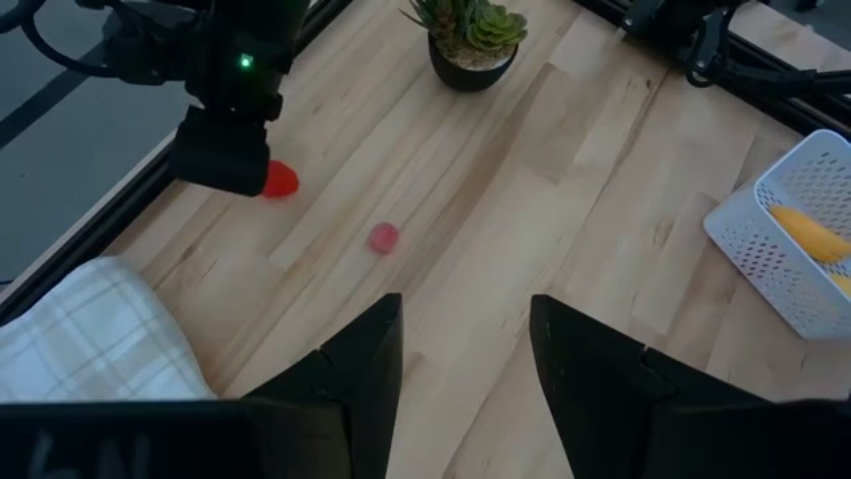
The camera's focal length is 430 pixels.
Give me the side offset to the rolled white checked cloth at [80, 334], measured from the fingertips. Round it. left by 28 cm
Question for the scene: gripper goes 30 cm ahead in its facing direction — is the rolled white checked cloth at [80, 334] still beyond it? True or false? false
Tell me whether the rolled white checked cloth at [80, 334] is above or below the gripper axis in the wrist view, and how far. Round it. down by 13 cm
